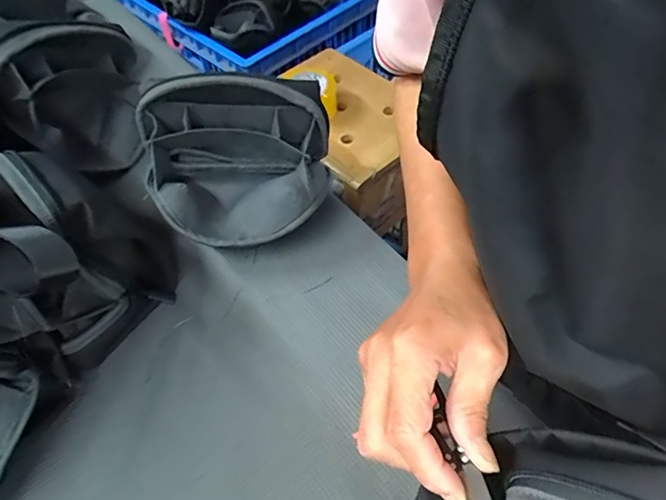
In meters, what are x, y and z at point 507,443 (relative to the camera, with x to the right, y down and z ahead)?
(0.087, 0.097, 0.242)

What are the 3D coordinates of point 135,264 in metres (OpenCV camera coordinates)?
(-0.160, 0.012, 0.393)

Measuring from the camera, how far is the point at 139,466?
14.18 inches

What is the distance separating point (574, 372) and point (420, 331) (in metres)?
0.084

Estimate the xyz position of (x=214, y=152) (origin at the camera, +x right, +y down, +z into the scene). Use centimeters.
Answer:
(-12.0, -9.9, 49.1)

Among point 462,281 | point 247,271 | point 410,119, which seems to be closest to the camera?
point 462,281

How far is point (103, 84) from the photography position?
53.4 cm

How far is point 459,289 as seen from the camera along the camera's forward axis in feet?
0.813

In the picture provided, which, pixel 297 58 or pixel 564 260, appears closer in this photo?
pixel 564 260

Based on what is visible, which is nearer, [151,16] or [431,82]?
[431,82]

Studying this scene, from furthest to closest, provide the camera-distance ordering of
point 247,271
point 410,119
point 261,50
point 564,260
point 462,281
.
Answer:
point 261,50 > point 247,271 > point 410,119 > point 462,281 > point 564,260

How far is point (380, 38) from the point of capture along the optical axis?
334mm

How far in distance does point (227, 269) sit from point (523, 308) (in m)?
0.289

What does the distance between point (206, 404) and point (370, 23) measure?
4.168ft

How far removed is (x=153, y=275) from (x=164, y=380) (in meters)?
0.089

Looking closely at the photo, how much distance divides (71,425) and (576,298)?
361 mm

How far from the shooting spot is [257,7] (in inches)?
44.45

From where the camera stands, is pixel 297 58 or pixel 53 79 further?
pixel 297 58

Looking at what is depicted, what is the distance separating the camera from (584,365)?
0.238 m

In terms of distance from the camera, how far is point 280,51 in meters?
1.178

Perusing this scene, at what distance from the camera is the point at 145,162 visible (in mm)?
547

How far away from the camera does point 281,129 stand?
1.453ft

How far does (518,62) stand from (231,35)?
1121mm
